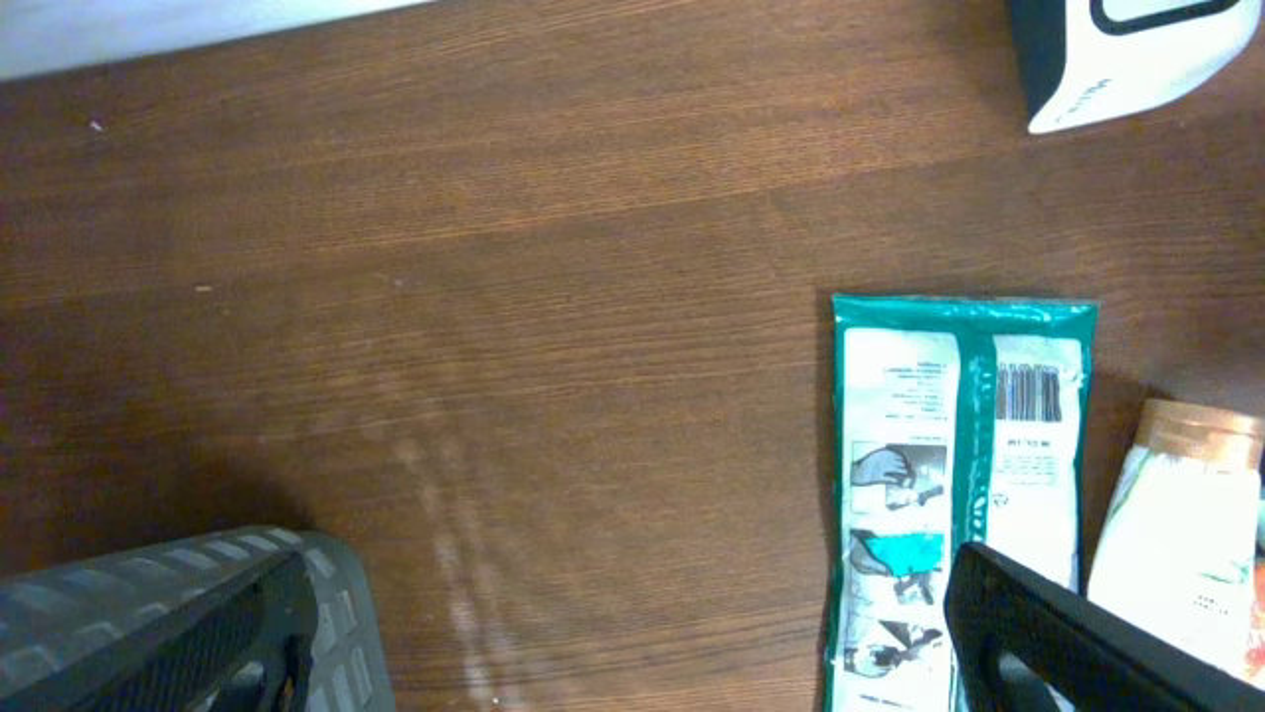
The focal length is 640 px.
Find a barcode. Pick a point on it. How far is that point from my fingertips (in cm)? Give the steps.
Where the fingertips would meet: pixel (627, 584), depth ≈ 9.5 cm
Barcode: pixel (1024, 382), depth ≈ 34.4 cm
Ahead = object depth - fingertip depth = 34.4 - 9.5 = 24.9 cm
Right of the fingertips ≈ 21.2 cm
Down from the fingertips ≈ -2.0 cm
Distance = sqrt(ahead^2 + right^2 + down^2) = sqrt(24.9^2 + 21.2^2 + (-2.0)^2) = 32.8 cm
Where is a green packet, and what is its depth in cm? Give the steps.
Location: (959, 372)
Opposite edges: (835, 503), (1078, 509)
Apparent size = sqrt((1078 - 835)^2 + (509 - 503)^2) = 243 px
Physical size ≈ 12.9 cm
Distance = focal length * physical size / apparent size = 640 * 12.9 / 243 = 34.0 cm
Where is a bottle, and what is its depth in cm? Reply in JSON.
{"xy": [1171, 576], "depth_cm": 31.9}
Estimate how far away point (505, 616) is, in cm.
37.6
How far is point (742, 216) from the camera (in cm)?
37.6
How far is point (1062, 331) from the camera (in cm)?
34.6
